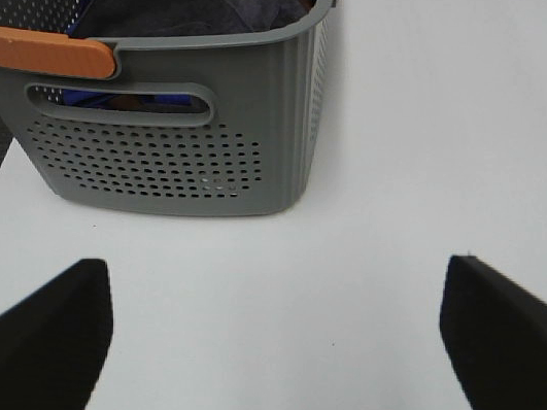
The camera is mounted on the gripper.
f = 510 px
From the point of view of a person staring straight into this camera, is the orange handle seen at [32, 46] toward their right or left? Right
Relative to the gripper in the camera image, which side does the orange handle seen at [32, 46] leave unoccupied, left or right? Right
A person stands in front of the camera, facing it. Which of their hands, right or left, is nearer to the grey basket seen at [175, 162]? Right
